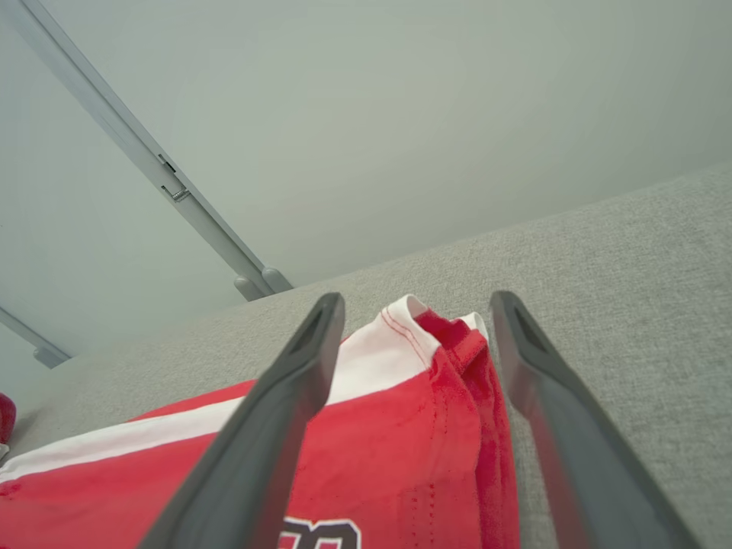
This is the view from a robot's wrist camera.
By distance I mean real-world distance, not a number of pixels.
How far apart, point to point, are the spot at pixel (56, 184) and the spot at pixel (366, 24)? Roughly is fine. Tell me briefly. Approximately 63cm.
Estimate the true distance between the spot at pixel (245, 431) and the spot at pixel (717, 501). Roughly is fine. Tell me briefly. approx 11cm
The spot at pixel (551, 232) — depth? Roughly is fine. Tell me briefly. Depth: 20cm.
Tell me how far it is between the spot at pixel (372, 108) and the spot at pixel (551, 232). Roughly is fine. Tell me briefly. Estimated: 32cm.
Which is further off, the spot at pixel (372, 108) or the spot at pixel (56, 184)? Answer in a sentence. That would be the spot at pixel (56, 184).
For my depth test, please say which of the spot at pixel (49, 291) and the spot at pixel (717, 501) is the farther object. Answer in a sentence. The more distant is the spot at pixel (49, 291).
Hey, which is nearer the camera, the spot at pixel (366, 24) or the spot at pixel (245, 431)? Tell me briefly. Closer: the spot at pixel (245, 431)
